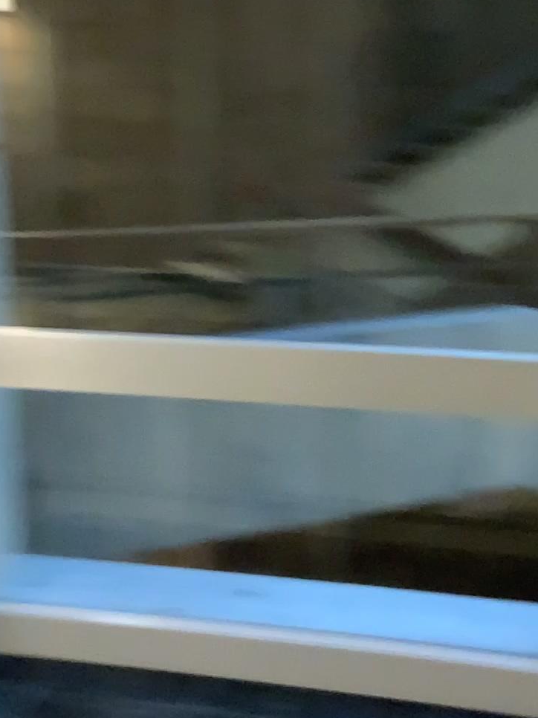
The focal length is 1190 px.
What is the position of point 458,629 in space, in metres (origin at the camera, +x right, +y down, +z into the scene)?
(0.47, 0.68, 2.98)

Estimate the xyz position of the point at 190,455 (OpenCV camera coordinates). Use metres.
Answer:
(-0.31, 0.39, 4.76)

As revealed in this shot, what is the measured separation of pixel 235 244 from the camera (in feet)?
15.5

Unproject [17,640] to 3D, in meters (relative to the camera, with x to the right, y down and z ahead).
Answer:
(-0.66, 0.73, 3.16)

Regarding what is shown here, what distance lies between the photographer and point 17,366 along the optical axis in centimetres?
255

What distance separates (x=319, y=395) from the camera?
2440 mm

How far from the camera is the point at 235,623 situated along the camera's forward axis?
119 inches

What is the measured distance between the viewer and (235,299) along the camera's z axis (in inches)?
190

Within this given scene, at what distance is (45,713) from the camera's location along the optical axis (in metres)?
2.87

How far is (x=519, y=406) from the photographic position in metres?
2.31

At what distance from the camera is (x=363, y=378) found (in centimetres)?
236

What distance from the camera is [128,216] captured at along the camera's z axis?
181 inches
